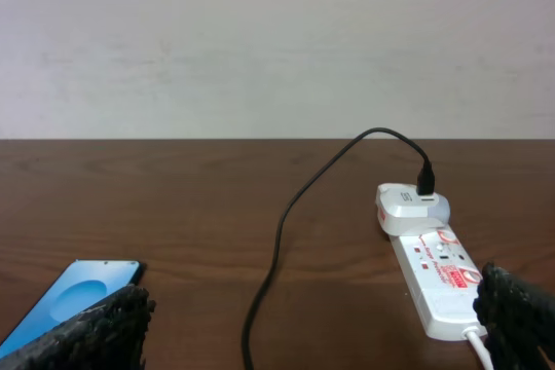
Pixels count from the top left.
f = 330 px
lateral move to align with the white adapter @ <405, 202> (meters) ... 0.104 right
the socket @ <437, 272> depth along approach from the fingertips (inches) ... 6.5
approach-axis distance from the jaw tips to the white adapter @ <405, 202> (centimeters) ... 22.6
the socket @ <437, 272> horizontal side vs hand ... right
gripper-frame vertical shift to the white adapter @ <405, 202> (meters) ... 0.086 down
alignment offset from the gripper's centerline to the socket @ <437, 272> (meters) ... 0.121 right; 0.124 down
